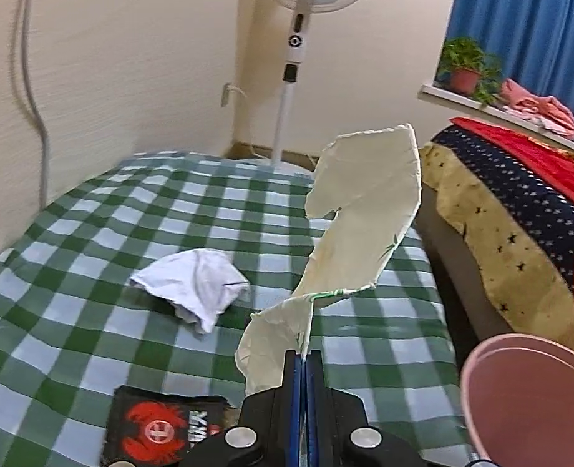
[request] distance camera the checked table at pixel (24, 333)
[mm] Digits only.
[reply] 240
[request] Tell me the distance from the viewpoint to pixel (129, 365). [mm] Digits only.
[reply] 252
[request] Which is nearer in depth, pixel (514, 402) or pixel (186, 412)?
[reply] pixel (186, 412)
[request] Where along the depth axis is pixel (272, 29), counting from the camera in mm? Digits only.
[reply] 1404
